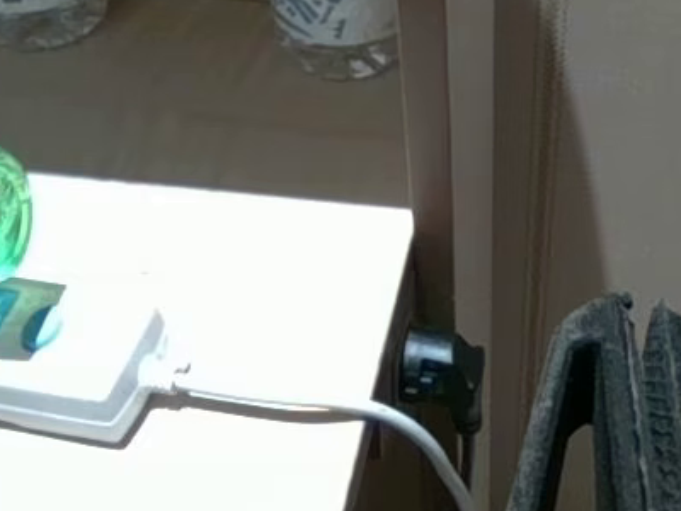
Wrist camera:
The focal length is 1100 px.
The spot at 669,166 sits 66.7cm from the camera.
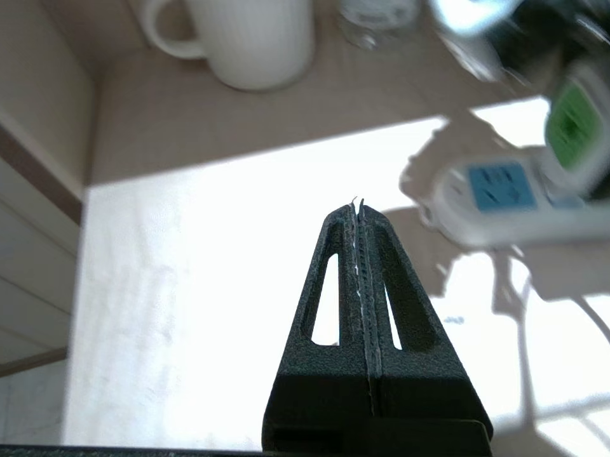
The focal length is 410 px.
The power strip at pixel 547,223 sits 25.1cm from the camera.
